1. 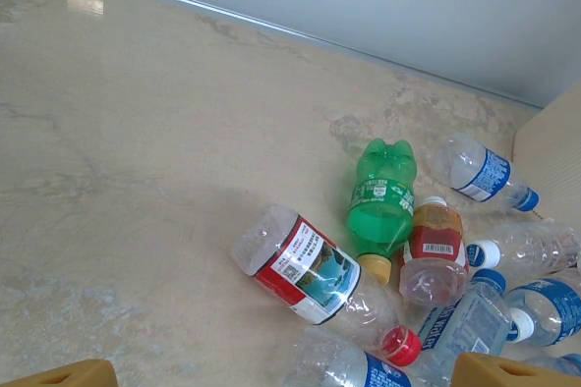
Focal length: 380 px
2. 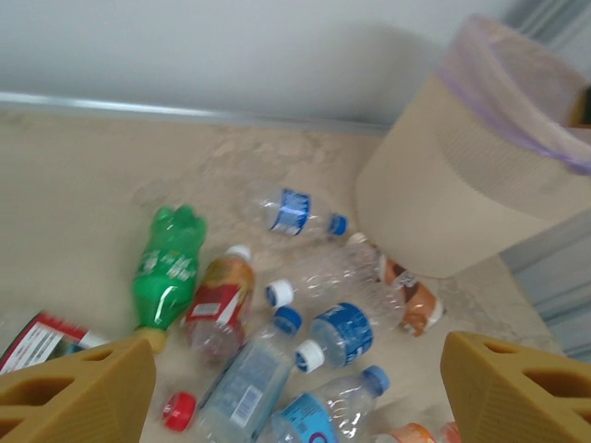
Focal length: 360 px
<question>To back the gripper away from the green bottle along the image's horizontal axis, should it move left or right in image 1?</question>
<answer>Left</answer>
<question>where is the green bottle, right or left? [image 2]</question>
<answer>Left</answer>
